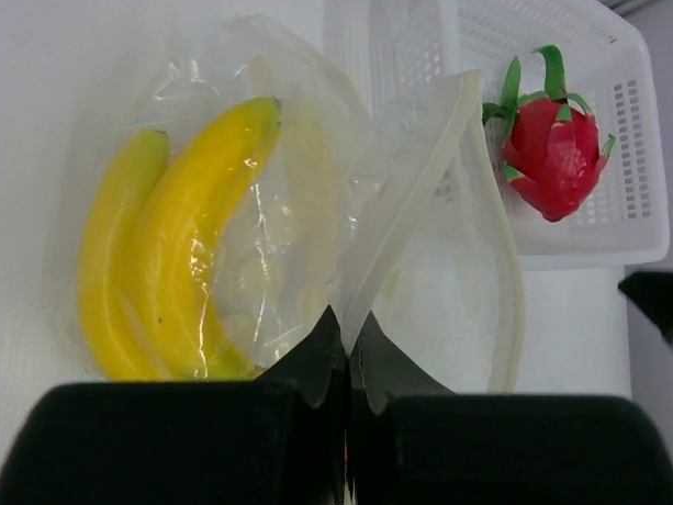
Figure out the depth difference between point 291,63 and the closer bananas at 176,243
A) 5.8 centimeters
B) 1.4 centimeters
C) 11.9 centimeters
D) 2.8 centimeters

C

